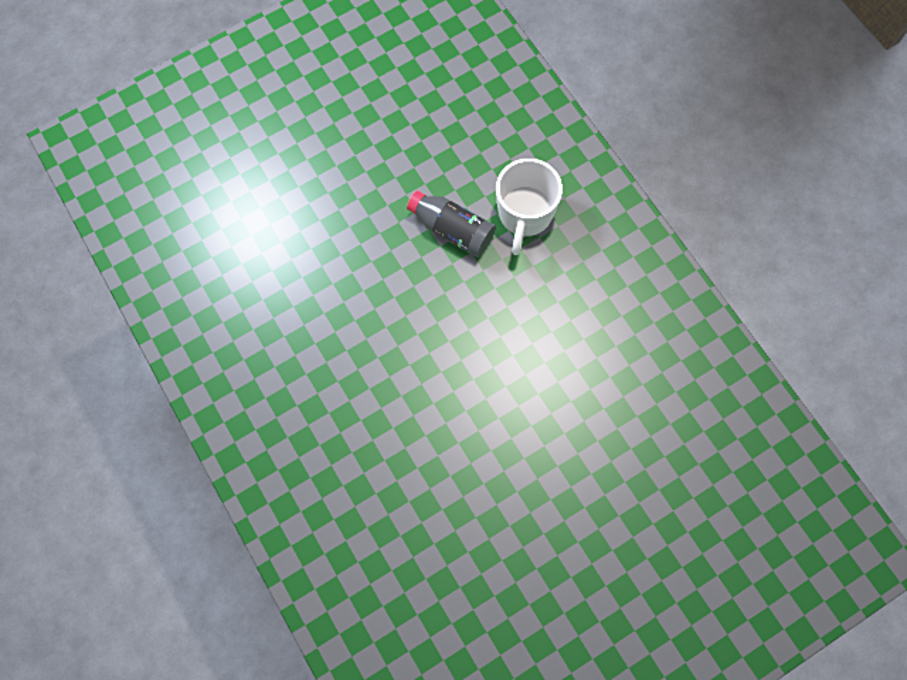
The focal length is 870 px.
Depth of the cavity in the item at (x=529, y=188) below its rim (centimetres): 6.5
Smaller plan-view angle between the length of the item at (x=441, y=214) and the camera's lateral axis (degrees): 32
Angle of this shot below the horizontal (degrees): 73
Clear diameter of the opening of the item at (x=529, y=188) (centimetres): 7.8
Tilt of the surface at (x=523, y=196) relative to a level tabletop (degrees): 1
